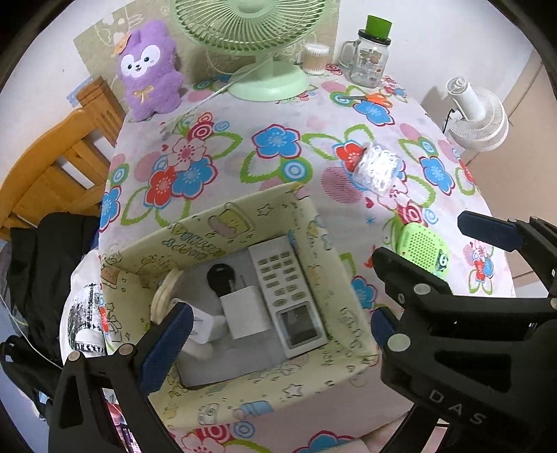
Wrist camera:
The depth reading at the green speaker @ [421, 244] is 243 millimetres.
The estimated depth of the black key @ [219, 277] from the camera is 230 millimetres.
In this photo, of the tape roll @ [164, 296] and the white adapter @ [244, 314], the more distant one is the white adapter.
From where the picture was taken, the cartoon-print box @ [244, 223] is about 182 millimetres away.
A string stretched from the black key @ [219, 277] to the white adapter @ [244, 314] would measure 56 millimetres.
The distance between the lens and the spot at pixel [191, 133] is 317 millimetres.
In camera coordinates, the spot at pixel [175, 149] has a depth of 307 millimetres.
